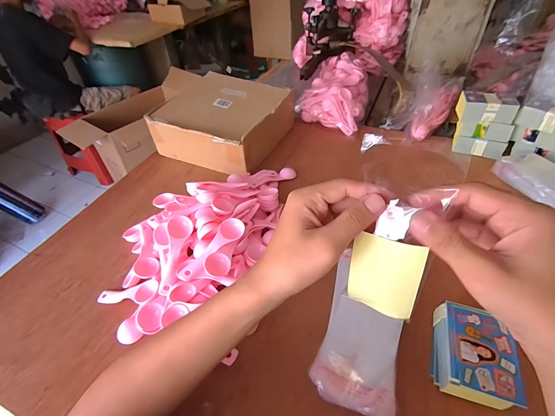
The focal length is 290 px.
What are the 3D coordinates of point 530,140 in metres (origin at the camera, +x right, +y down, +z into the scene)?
(0.520, -0.140, 0.600)

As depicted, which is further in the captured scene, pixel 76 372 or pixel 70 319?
pixel 70 319

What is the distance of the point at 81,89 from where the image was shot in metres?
2.041

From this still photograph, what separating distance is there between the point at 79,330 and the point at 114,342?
6.1cm

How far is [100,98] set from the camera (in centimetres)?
220.5

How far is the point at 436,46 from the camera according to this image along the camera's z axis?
0.848m

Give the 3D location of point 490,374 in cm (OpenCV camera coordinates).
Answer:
(22.2, 17.3, 30.3)

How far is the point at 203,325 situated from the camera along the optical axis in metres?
0.250

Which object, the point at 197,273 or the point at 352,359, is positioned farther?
the point at 197,273

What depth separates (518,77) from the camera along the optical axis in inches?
32.97

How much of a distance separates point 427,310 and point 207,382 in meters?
0.295

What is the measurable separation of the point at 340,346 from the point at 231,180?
0.351 m

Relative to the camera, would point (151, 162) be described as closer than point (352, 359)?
No

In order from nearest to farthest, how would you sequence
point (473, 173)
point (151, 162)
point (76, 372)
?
point (76, 372)
point (473, 173)
point (151, 162)

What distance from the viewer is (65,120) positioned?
2057 millimetres

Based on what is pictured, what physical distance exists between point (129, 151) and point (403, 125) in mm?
1785

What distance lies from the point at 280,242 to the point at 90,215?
19.93 inches

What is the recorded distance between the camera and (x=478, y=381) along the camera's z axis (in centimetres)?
29.9

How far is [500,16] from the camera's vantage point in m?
0.910

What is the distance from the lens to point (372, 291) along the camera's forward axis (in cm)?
27.1

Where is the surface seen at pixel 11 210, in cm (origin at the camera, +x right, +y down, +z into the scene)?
(-176.1, 2.0, 192.9)

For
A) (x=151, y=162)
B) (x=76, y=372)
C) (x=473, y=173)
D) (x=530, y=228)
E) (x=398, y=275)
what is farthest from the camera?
(x=151, y=162)

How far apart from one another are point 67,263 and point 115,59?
7.842 ft
